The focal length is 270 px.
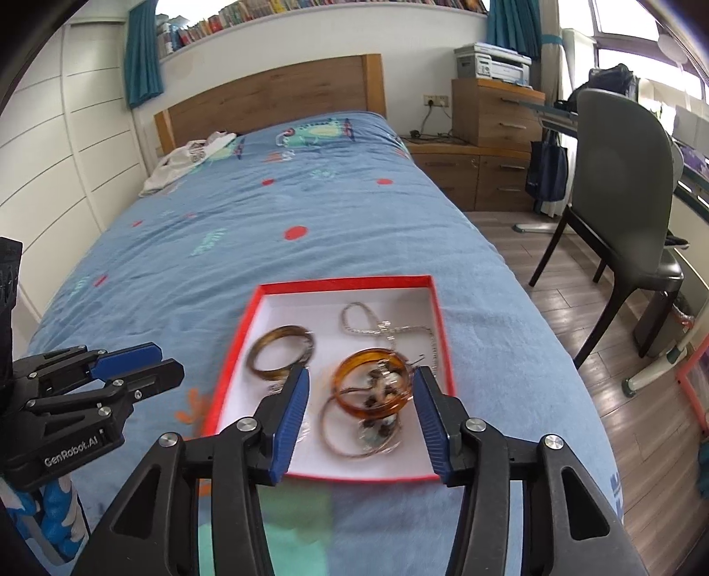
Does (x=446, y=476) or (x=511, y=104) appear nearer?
(x=446, y=476)

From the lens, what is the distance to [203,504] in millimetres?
164

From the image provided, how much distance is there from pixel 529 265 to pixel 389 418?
1251mm

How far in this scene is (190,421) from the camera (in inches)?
8.78

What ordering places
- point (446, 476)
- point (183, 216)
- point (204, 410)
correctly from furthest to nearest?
point (183, 216)
point (204, 410)
point (446, 476)

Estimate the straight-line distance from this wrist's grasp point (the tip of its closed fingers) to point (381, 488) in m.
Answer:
0.118

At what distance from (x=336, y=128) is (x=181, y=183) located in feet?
2.588

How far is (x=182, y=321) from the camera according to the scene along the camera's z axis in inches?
12.92

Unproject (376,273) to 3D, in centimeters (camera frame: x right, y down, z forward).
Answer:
(2.1, -3.9, 36.2)

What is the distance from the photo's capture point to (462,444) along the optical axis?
7.1cm

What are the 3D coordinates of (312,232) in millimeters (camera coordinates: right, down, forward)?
(-87, -124, 471)

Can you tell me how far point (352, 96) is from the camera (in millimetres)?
1316

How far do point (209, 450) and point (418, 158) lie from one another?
156.2cm

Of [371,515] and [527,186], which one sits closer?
[371,515]

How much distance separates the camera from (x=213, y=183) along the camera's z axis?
2.820 feet

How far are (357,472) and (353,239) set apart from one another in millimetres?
340

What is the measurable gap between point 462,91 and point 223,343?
1.786m

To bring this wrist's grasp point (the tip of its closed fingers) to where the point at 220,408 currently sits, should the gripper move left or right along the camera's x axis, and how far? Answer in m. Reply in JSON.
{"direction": "left", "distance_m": 0.130}

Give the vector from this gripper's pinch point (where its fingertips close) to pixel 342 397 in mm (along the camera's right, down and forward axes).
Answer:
(-17, 46, 98)

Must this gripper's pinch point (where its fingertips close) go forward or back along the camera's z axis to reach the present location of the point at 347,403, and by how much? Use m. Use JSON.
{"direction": "forward", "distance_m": 0.091}

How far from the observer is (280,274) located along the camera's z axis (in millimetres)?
385

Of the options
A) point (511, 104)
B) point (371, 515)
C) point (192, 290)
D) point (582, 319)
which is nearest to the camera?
point (371, 515)

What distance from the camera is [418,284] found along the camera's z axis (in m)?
0.296

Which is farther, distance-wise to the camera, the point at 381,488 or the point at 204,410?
the point at 204,410

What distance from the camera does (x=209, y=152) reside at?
112.3cm

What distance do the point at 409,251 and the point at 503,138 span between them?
1.415 meters

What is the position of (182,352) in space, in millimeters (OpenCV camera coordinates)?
(-225, 63, 289)
